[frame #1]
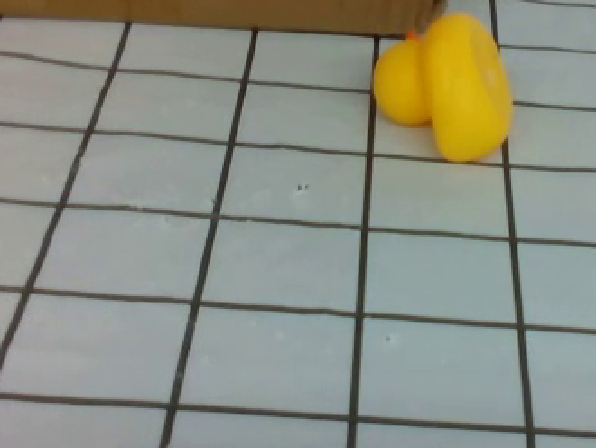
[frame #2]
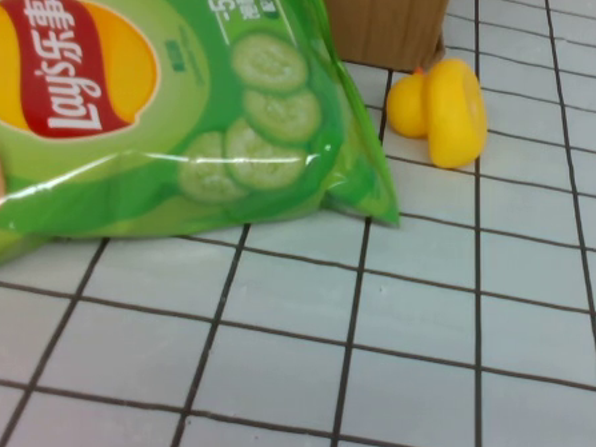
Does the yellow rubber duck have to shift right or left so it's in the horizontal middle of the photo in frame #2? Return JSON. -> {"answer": "left"}
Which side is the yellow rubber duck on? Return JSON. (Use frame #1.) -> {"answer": "right"}
